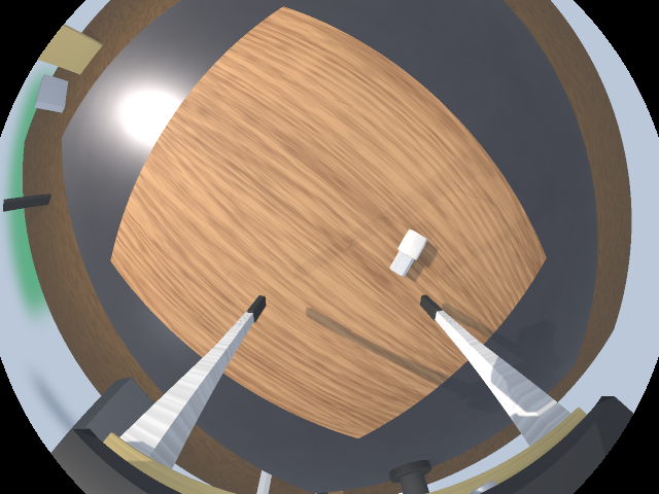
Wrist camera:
From the camera, how far is the spot at pixel 405,84 (inches)? Answer: About 5.2 in.
Estimate depth: the plug seen at 408,252. Report lengths in inches. Answer: About 5.7 in.
Need depth of the spot at pixel 428,57 from the camera. Report lengths in inches. Answer: About 4.9 in.
What distance separates the spot at pixel 273,204 from the camera (inches)? Answer: About 6.0 in.
What's the range from the camera to the spot at pixel 277,84 (inches)? Answer: About 5.2 in.
